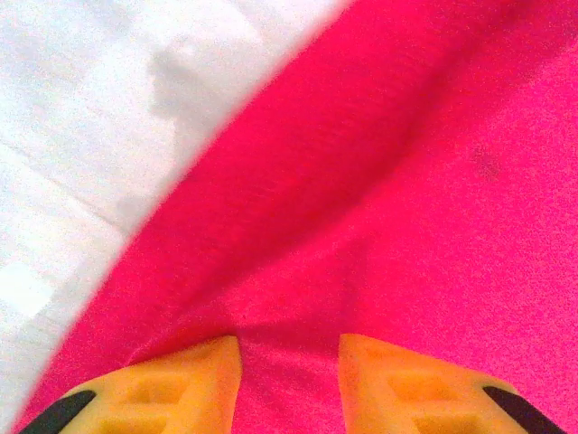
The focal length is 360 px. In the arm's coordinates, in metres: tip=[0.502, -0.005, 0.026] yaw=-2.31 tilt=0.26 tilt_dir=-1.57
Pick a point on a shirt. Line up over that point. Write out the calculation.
Shirt: at (405, 226)
Going straight down, the gripper lands at: (286, 352)
Gap right in the picture ≈ 0.031 m
Gap up in the picture ≈ 0.033 m
Picture right, in the arm's axes = (cos(yaw), sin(yaw)) = (cos(-2.31), sin(-2.31)) = (-0.674, -0.739)
Picture up, in the arm's axes = (-sin(yaw), cos(yaw)) = (0.739, -0.674)
Move = gap right × picture right + gap up × picture up = 0.031 × (-0.674, -0.739) + 0.033 × (0.739, -0.674) = (0.003, -0.045) m
Goal = tip + move = (0.502, -0.005) + (0.003, -0.045) = (0.505, -0.050) m
Distance to move = √(0.003² + (-0.045)²) = 0.045 m
Lined up already (within 0.02 m)? 0.045 ≥ 0.02, so no
